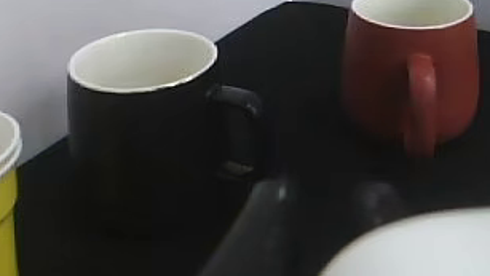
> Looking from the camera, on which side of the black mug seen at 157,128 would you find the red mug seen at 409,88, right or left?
Right.
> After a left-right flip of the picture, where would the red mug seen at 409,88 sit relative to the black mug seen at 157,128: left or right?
Left.
